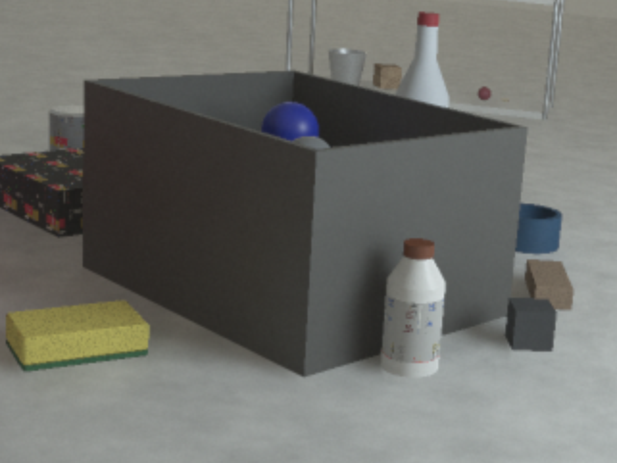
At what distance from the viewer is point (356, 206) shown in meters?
1.10

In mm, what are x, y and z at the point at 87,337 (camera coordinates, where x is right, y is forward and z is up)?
(-201, 1115, -98)

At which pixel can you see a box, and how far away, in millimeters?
(548, 283), 1328 millimeters

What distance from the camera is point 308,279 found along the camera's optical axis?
108.1cm

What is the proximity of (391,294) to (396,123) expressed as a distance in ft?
1.10

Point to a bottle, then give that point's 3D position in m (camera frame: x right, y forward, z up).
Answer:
(414,312), at (0.101, 1.096, -0.077)

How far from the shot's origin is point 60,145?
1732mm

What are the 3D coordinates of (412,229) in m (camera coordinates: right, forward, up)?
(0.105, 1.154, 0.002)

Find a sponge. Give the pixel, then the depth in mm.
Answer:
(75,335), 1110 mm

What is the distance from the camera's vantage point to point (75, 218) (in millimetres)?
1514

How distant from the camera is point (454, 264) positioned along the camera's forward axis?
3.969 ft

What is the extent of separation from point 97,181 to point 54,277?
0.390 feet

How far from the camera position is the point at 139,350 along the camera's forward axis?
3.750ft

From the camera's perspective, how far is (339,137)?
1.47 m

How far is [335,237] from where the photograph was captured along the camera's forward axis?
108.8 cm
